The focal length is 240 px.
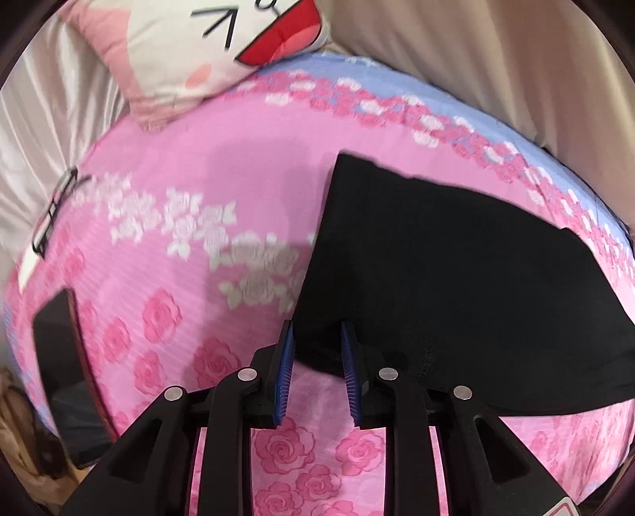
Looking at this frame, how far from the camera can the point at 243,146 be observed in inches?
8.77

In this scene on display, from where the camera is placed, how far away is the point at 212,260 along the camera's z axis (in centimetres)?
17.0

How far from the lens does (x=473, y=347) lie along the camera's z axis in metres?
0.136

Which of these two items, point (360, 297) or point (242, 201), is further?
point (242, 201)

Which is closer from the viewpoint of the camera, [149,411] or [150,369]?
[149,411]

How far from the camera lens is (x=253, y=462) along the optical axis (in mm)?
116

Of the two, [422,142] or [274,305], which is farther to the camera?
[422,142]

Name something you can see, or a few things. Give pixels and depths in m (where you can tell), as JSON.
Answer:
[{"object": "black pants", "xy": [456, 278], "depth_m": 0.151}, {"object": "cat-face pillow", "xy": [222, 52]}, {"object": "dark phone-like slab", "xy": [59, 357]}, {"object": "pink rose-print bedsheet", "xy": [178, 258], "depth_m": 0.168}]

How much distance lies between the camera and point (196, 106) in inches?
10.00

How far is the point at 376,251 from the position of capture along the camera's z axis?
0.153 meters

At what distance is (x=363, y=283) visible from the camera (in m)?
0.145

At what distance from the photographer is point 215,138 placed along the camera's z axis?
8.94 inches

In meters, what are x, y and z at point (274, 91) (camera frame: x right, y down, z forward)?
(-0.061, -0.245, 0.274)

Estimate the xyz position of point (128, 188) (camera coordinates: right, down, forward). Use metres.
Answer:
(-0.204, -0.084, 0.193)

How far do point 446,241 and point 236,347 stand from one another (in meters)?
0.165

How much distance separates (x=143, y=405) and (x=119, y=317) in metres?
0.072

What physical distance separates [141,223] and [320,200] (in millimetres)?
167

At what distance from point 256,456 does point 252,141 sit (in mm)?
278
